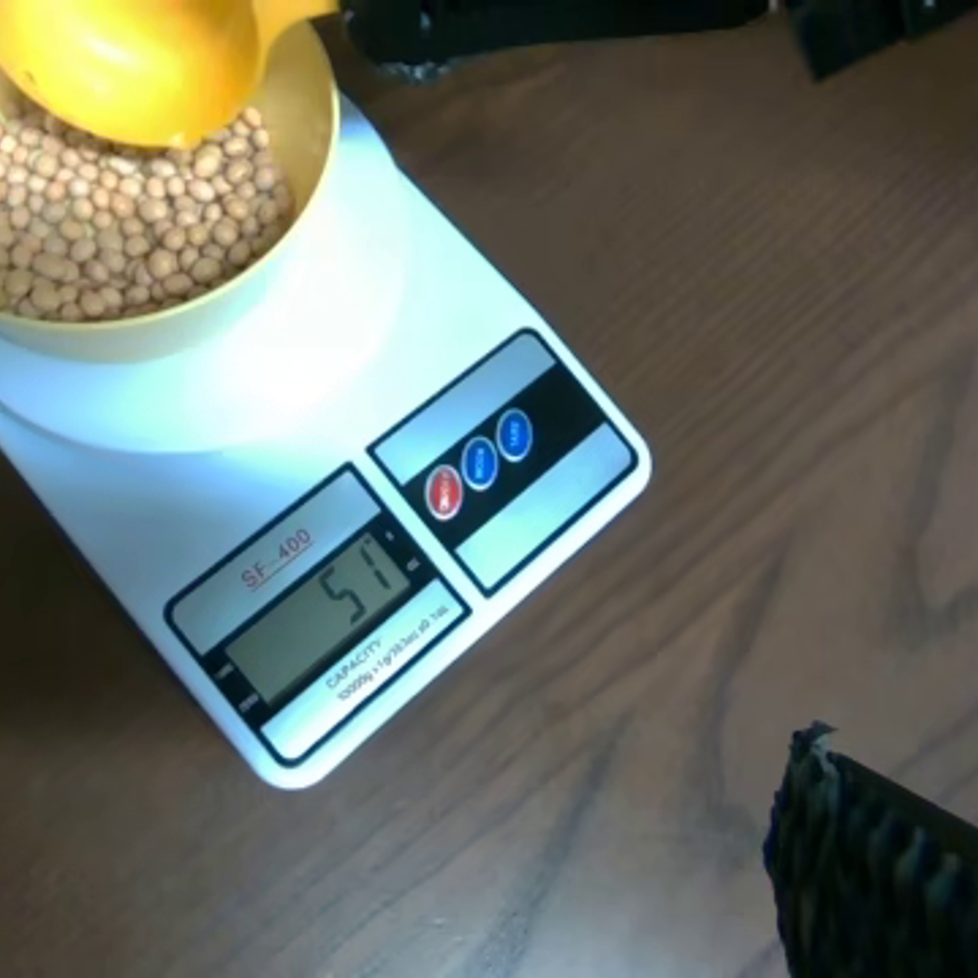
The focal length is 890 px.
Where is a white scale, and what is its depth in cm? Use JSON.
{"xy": [319, 484], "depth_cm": 25.2}
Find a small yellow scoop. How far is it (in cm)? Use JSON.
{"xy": [139, 69], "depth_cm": 21.1}
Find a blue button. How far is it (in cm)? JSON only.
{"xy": [476, 452], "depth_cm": 26.3}
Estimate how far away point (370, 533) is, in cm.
25.1
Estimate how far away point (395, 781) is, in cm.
24.8
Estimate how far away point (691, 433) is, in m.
0.294
